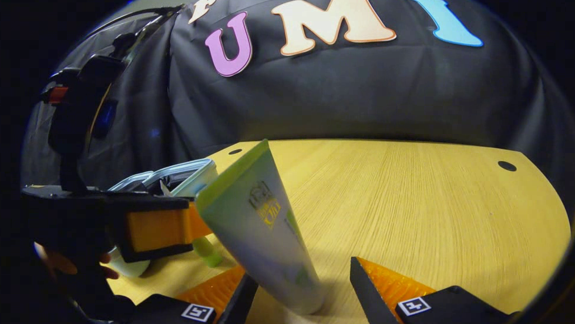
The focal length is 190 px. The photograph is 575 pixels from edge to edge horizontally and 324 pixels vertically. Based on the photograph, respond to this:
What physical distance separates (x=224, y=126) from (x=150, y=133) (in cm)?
47.9

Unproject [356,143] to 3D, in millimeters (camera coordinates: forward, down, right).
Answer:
(499, -61, 192)

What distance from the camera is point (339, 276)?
0.443 ft

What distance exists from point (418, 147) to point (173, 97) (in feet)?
3.859

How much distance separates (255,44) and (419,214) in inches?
29.73

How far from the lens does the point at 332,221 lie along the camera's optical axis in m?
0.215

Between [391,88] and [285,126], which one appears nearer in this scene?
[391,88]

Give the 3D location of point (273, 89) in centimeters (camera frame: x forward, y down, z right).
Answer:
(62.8, -29.5, -5.4)

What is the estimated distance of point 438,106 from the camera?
0.379 meters

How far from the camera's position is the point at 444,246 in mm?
121

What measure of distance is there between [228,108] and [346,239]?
767 millimetres

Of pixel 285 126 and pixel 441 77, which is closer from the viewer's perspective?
pixel 441 77

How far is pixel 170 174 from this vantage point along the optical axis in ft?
1.430

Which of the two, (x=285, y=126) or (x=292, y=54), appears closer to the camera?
(x=292, y=54)

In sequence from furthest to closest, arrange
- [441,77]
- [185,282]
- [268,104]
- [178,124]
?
[178,124] → [268,104] → [441,77] → [185,282]

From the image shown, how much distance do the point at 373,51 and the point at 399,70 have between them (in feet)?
0.318

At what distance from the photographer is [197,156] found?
3.315 feet

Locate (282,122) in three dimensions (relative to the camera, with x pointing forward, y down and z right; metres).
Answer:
(0.680, -0.165, -0.021)

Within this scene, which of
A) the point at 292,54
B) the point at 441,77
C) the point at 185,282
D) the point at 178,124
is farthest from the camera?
the point at 178,124

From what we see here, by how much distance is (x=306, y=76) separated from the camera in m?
0.547

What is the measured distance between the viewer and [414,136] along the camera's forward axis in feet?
1.505

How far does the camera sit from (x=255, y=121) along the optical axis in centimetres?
73.8

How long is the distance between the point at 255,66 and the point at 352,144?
0.481 meters
